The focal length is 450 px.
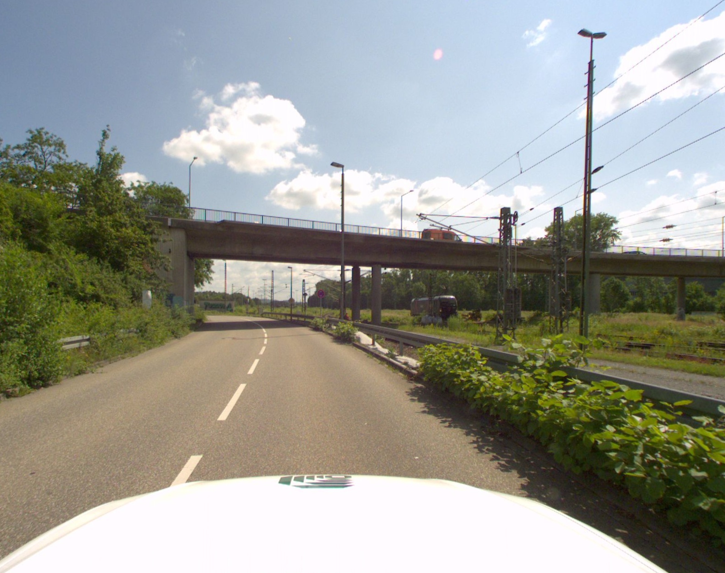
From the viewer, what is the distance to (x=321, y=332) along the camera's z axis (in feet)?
85.0

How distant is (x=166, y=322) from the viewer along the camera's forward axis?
2072 cm

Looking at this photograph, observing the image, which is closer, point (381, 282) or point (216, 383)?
point (216, 383)

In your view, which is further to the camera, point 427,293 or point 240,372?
point 427,293

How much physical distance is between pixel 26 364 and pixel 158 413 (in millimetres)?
4067

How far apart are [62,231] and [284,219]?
16.3 meters

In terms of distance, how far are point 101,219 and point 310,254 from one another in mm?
20806

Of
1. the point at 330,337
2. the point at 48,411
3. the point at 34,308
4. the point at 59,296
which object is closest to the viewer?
the point at 48,411

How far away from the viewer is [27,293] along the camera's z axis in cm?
806

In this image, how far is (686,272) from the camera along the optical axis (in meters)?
72.6

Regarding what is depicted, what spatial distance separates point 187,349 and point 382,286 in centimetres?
3165

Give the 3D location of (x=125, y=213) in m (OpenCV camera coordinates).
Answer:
(-15.26, -4.63, 27.04)

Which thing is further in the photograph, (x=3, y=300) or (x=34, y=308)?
(x=34, y=308)

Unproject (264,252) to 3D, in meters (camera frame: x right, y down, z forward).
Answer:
(-8.79, -2.94, 38.45)

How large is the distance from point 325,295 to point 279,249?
29.1 ft

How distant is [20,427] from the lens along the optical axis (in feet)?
17.6

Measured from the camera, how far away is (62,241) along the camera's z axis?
22.1 meters

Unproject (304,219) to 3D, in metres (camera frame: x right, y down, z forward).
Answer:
(-5.17, -5.56, 37.55)

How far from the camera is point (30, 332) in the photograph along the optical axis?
8403 mm

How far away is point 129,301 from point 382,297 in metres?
30.6

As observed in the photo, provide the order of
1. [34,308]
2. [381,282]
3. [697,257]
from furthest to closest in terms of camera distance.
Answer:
[697,257]
[381,282]
[34,308]

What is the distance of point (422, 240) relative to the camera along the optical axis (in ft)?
142

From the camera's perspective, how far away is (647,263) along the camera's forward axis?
62.2 m
